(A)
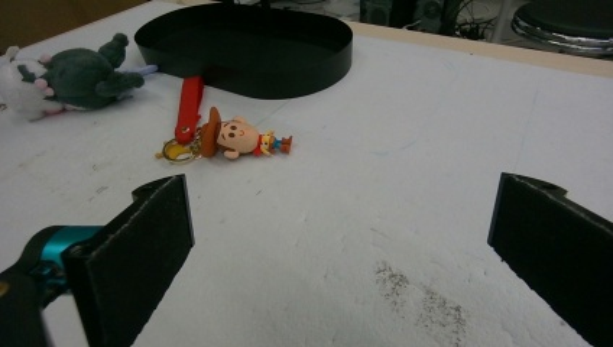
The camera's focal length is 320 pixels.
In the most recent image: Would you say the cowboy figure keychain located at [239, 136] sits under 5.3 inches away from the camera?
no

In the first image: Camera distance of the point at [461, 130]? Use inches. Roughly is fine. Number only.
10

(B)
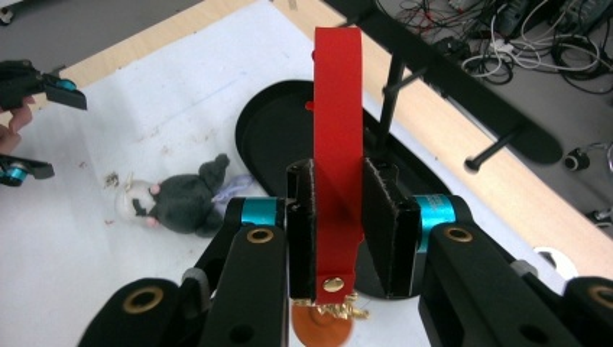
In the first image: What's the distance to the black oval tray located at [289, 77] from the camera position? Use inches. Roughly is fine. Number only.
12

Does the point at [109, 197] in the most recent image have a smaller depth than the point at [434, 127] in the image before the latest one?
no

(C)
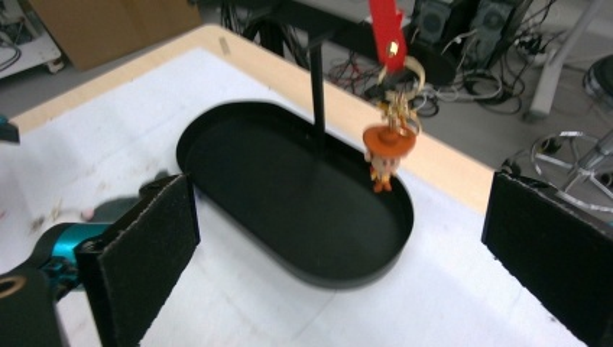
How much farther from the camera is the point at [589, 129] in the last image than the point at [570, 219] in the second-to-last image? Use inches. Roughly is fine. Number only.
34

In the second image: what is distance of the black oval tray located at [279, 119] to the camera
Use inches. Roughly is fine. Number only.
16

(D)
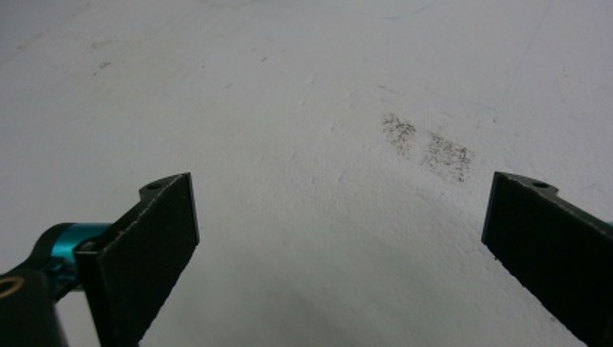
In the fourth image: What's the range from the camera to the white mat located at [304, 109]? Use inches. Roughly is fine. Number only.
7

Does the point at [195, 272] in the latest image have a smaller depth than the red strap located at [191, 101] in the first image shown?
yes

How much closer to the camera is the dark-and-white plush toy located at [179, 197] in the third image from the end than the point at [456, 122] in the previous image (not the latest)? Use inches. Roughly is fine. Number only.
38

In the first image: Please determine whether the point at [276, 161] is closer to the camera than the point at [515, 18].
yes

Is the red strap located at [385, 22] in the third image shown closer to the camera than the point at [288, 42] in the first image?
yes

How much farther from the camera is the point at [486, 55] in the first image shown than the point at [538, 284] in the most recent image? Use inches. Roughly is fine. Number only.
11

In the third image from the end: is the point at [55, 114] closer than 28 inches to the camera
yes

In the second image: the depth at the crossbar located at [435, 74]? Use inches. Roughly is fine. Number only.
8

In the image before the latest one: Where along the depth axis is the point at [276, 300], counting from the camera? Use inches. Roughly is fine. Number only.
11

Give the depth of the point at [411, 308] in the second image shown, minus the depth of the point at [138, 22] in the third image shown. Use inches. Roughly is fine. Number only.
-51

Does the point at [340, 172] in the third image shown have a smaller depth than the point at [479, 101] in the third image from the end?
no

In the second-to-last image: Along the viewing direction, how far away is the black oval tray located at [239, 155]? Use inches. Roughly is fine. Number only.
16

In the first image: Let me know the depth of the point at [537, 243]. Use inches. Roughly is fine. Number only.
3

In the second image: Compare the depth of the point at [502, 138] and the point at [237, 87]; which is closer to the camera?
point at [502, 138]

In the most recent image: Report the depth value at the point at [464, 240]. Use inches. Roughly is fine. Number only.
5

